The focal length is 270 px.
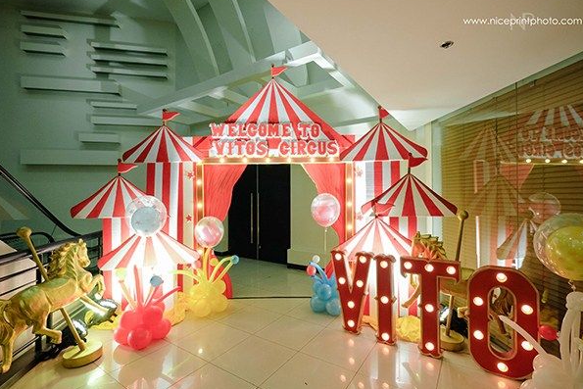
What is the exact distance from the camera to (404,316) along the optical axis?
3.29m

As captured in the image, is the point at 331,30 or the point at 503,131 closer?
the point at 331,30

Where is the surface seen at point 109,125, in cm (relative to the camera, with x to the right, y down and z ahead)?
(-399, -150, 591)

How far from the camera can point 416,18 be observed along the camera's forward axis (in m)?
1.45

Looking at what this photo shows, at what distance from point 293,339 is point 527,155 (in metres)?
2.99

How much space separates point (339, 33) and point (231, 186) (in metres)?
2.71

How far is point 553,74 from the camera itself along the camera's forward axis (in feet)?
7.58

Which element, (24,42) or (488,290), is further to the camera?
(24,42)

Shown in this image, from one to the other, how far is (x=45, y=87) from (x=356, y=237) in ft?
22.4

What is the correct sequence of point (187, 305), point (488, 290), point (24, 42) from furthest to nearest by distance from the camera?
1. point (24, 42)
2. point (187, 305)
3. point (488, 290)

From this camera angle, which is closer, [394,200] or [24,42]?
[394,200]

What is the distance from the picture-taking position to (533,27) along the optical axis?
5.03ft

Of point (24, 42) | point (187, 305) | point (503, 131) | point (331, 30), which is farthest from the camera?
point (24, 42)

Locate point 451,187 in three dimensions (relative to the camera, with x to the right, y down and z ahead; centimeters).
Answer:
(221, -9, 368)

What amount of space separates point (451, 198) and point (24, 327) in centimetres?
463

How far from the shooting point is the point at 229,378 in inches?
89.2

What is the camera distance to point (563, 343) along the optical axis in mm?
1784

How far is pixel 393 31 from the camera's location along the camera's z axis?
1580mm

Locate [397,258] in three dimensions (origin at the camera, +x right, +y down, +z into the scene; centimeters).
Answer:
(122, 73, 308)

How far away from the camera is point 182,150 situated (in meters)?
3.52

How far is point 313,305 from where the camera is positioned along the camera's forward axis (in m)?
3.59

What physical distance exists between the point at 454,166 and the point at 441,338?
218 cm

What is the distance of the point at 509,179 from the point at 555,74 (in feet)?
3.25
